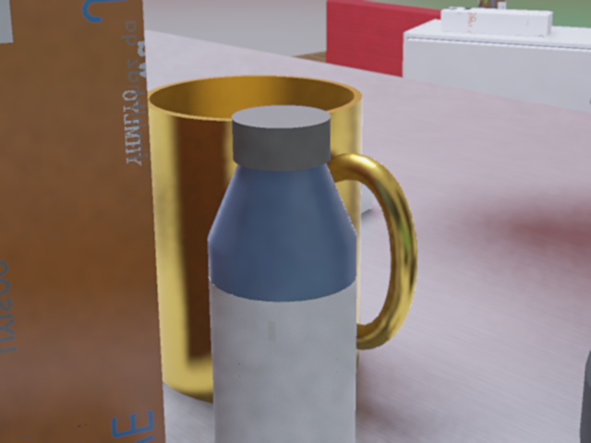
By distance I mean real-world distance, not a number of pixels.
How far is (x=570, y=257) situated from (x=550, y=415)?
17.5 centimetres

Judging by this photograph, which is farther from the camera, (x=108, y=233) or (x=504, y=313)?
(x=504, y=313)

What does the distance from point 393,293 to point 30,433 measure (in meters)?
0.14

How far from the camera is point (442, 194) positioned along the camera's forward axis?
66.9cm

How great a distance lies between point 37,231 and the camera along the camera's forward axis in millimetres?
315

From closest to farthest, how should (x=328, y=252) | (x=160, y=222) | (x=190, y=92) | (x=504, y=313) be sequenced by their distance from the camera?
(x=328, y=252) → (x=160, y=222) → (x=190, y=92) → (x=504, y=313)

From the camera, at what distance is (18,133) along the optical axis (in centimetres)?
30.4

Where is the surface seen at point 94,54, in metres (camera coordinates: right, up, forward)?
(-0.058, 0.048, 0.306)

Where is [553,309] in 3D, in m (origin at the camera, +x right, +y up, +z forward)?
(0.121, -0.041, 0.496)

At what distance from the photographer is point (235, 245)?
0.32 meters

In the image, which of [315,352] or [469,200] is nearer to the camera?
[315,352]

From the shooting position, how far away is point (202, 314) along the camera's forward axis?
0.40 metres

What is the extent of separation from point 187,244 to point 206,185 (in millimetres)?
26

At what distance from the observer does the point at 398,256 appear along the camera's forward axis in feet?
1.24

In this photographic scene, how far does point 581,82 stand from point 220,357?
155.2 centimetres

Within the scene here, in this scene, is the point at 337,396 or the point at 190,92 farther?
the point at 190,92

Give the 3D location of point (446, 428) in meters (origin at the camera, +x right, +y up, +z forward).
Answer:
(0.056, -0.077, 0.393)

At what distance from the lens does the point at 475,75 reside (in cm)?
185.0

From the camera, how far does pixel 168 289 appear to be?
1.344ft

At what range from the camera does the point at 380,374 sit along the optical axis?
1.426ft

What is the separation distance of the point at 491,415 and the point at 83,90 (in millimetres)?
199

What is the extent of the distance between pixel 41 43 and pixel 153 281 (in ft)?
0.27

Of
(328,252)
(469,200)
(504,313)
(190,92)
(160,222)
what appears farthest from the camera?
(469,200)
